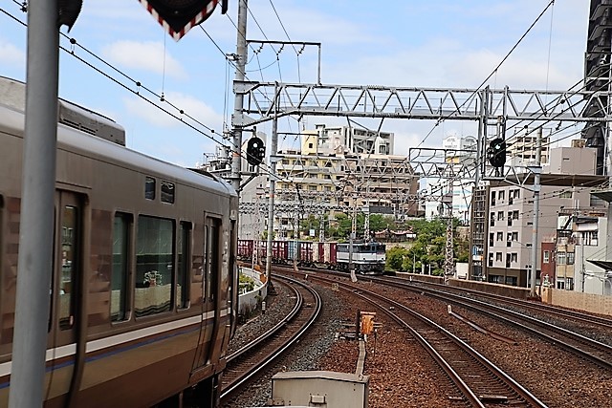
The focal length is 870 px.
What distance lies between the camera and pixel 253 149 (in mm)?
21891

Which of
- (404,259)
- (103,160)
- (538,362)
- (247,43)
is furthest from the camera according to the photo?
(404,259)

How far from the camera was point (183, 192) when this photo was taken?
7.43 meters

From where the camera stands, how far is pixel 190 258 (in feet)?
25.1

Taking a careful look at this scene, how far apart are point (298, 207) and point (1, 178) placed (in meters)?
57.4

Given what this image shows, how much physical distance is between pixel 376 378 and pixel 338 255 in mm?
47484

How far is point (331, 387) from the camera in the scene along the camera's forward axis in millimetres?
7059

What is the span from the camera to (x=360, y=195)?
178ft

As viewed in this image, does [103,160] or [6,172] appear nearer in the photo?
[6,172]

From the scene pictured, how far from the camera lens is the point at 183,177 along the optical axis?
752 centimetres

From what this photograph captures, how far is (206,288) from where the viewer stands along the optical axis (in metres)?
8.23

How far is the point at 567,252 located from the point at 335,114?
30527mm

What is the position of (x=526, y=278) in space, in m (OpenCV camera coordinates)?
(16.02, 5.42, 63.16)

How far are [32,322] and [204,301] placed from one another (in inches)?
210

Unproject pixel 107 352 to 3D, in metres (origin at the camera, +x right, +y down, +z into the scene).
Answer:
(-1.31, 0.98, 5.73)

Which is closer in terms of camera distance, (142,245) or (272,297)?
(142,245)

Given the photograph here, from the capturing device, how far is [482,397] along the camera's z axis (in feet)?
39.9

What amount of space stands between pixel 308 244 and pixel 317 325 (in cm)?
4405

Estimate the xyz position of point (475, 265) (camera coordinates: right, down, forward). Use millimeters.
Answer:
(14695, 5298, 75250)

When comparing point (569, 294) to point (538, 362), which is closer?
point (538, 362)

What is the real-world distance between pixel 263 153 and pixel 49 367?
17195mm

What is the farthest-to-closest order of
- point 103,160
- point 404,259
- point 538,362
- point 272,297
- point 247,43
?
point 404,259, point 272,297, point 247,43, point 538,362, point 103,160

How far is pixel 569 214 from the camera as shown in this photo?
57531mm
